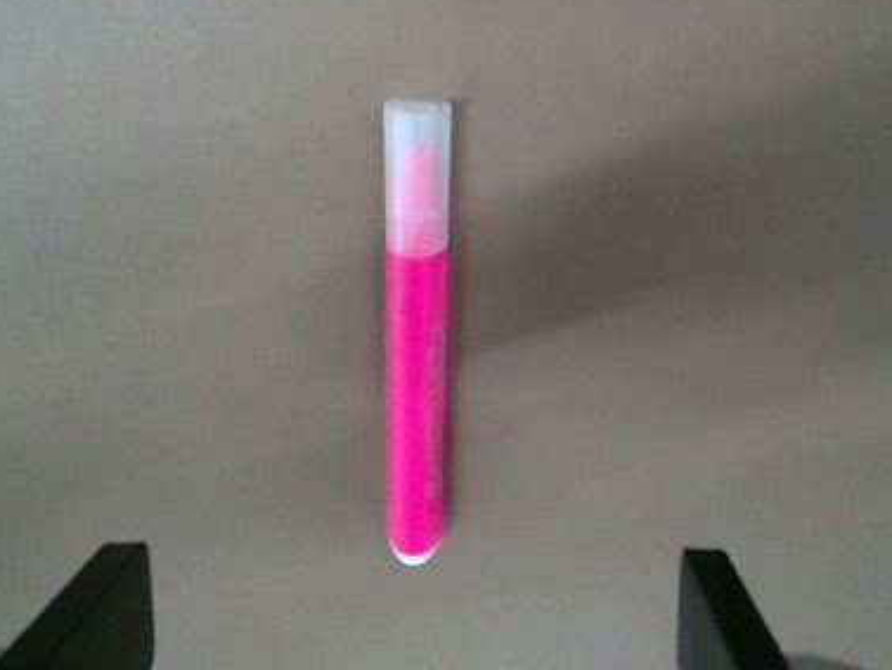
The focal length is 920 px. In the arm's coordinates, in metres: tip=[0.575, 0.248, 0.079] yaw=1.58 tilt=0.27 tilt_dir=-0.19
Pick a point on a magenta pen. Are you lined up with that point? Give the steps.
Magenta pen: pixel (412, 353)
Spot straight below the gripper: (460, 337)
Error right in the picture ~ -0.011 m
Error up in the picture ~ -0.001 m
Picture right, in the arm's axes = (cos(yaw), sin(yaw)) = (cos(1.58), sin(1.58)) = (-0.009, 1.000)
Picture up, in the arm's axes = (-sin(yaw), cos(yaw)) = (-1.000, -0.009)
Move = error right * picture right + error up * picture up = -0.011 * (-0.009, 1.000) + (-0.001) * (-1.000, -0.009) = (0.001, -0.011) m
Target = tip + move = (0.575, 0.248) + (0.001, -0.011) = (0.576, 0.237) m
Length of the move = sqrt(0.001**2 + (-0.011)**2) = 0.011 m
Lined up (within 0.02 m)? 0.011 < 0.02, so yes
